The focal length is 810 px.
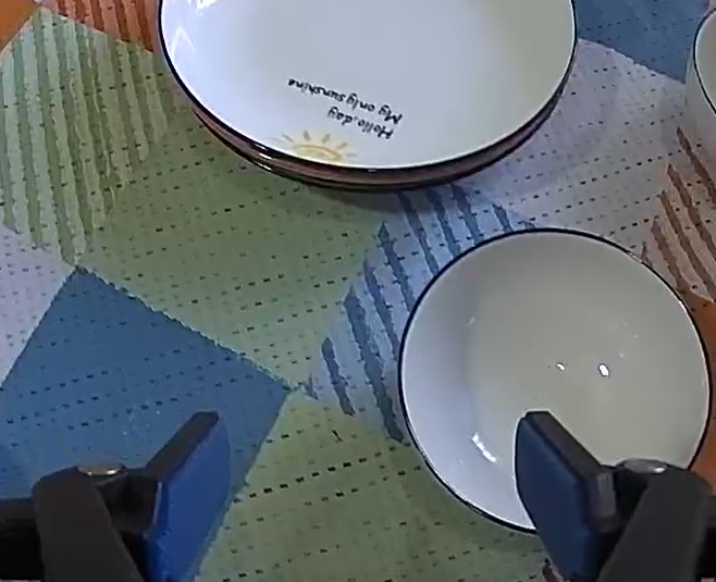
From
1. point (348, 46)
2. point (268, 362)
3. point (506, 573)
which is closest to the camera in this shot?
point (506, 573)

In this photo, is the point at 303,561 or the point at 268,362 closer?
the point at 303,561

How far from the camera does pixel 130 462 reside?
0.324 meters

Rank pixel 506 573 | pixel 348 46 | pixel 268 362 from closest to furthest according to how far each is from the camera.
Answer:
pixel 506 573 → pixel 268 362 → pixel 348 46

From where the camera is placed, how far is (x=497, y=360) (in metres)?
0.329

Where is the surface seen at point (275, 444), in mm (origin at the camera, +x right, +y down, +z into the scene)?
(-34, 63, 330)

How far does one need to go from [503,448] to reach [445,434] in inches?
1.37

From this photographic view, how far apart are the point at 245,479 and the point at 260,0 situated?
0.237 m

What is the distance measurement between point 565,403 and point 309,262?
128 mm

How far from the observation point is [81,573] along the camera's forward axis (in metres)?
0.077

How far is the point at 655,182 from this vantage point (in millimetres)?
388

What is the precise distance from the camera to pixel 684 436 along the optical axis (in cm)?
28.4

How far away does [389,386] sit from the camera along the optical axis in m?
0.341

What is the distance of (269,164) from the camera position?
0.340 metres

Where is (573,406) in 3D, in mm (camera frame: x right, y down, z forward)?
(89, 48, 329)

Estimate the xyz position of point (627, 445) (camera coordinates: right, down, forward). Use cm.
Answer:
(10.8, 6.3, 31.3)

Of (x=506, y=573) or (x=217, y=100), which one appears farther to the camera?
(x=217, y=100)

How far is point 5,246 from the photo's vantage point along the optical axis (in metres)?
0.363

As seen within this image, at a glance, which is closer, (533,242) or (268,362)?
(533,242)

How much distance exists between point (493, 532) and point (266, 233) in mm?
166

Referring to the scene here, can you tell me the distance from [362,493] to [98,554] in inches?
9.81

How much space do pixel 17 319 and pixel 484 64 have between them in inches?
9.85

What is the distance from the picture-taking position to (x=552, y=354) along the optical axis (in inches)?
13.01
